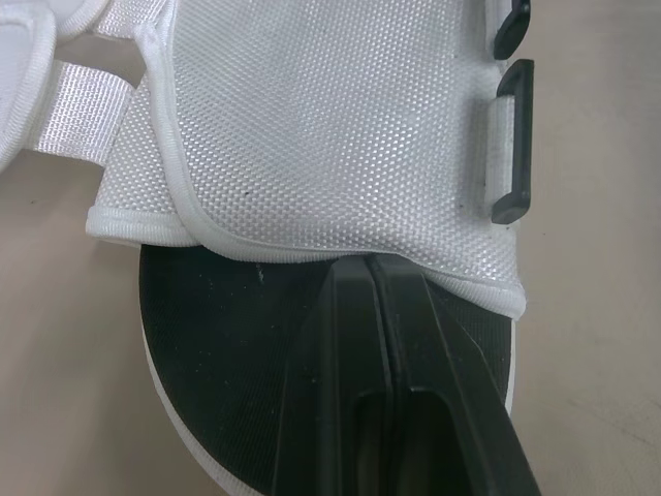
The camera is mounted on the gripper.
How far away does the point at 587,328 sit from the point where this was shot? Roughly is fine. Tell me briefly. Looks like 5 in.
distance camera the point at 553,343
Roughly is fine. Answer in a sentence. The depth is 5 in.
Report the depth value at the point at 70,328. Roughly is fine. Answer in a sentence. I'd estimate 5 in.
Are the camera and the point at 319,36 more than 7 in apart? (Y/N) N
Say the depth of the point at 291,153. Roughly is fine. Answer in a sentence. The camera is 4 in from the point at 291,153.
